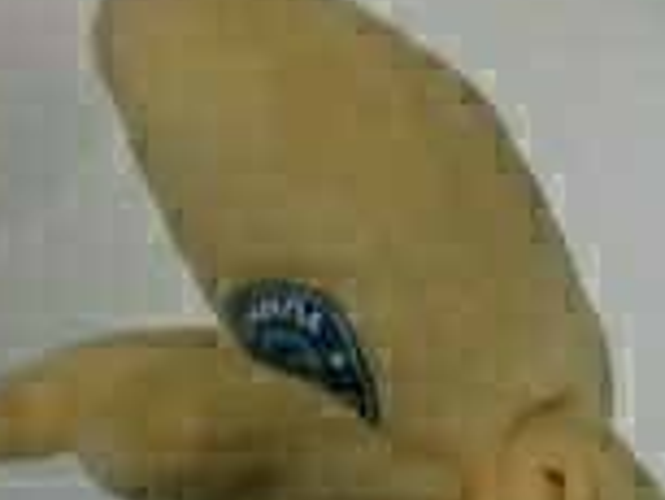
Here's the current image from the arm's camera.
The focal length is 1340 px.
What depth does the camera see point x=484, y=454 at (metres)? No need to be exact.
0.15 metres

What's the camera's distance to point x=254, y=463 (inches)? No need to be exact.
6 inches

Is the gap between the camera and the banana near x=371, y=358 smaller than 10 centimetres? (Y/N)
N

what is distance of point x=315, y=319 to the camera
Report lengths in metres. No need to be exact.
0.16 metres

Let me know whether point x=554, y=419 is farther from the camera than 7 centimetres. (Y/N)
Y

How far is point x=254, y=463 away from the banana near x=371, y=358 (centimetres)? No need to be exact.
2 centimetres

